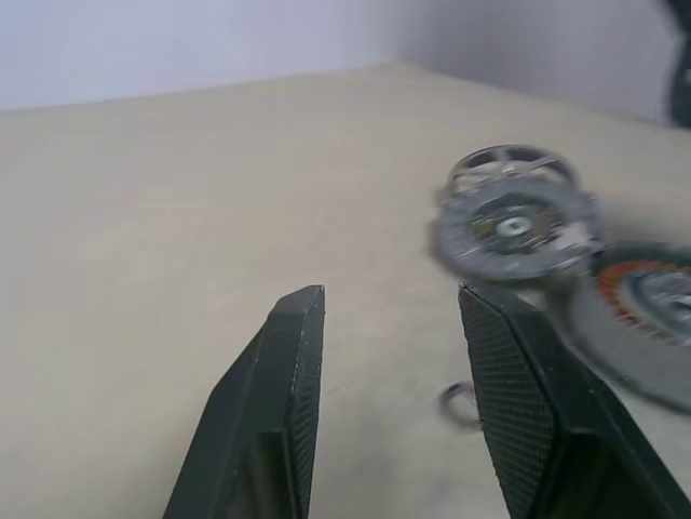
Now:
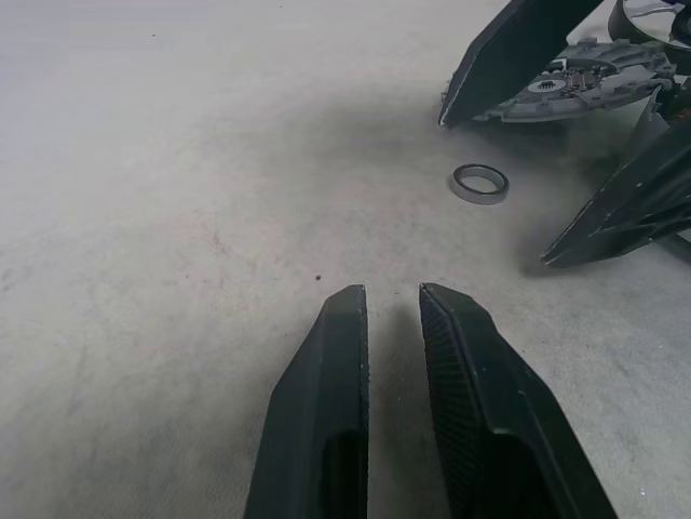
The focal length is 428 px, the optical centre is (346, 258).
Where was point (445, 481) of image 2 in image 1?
on the gripper
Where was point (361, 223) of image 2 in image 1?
[376, 344]
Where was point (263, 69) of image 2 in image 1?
[300, 208]
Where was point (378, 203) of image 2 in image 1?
[388, 328]
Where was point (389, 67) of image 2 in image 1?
[398, 208]
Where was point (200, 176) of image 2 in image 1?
[256, 301]
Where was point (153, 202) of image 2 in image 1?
[223, 321]
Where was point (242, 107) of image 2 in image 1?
[285, 242]
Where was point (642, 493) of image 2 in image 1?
out of view
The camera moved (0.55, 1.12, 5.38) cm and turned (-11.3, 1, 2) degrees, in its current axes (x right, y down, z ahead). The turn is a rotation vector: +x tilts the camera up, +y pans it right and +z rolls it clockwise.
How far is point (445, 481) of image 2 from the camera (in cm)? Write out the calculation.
Same point in image 1: it moves with the camera, so can't triangulate
Estimated depth ≈ 8.1 cm
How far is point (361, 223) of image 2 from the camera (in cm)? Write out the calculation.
Same point in image 1: (376, 344)
Lens distortion: small
With the camera's turn undone = (376, 344) rotated by (11.3, -1, -2) degrees = (369, 257)
Disparity in y = 257 - 223 = 34 px
Pixels from centre = 257 - 258 = -1 px
Depth = (focal length × move down - pixels from centre × move ahead) / disparity = (428 × 1.12 - (-1) × 5.38) / 34 = (479.36 - (-5.38)) / 34 = 484.74 / 34 = 14.3 cm
